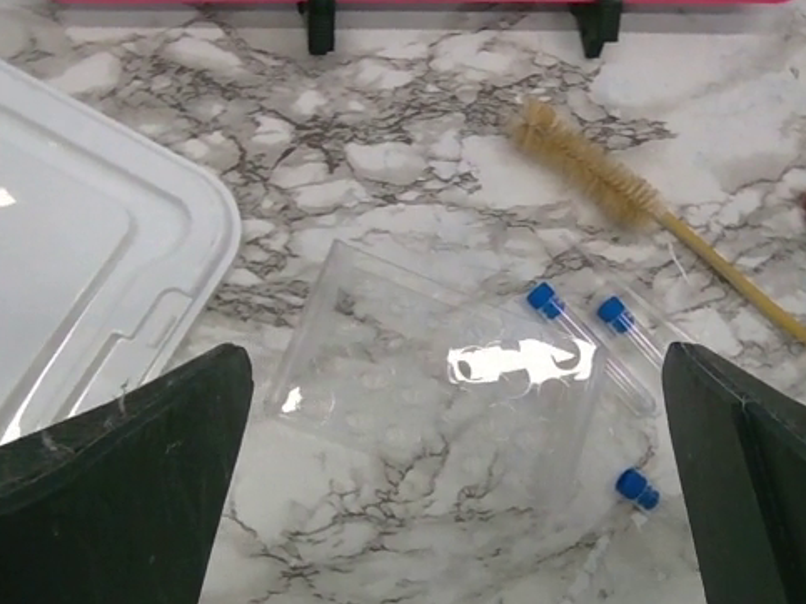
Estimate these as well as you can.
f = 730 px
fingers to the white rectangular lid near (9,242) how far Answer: 24 cm
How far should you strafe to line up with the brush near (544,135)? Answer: 3 cm right
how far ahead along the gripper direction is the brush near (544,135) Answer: 21 cm
